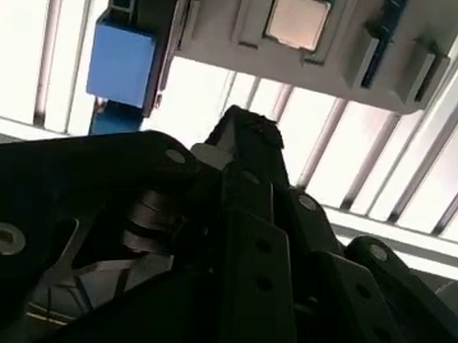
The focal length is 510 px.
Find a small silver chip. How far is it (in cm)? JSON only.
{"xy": [299, 14], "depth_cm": 30.1}
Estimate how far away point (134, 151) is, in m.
0.107
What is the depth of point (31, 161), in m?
0.090
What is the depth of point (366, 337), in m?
0.082
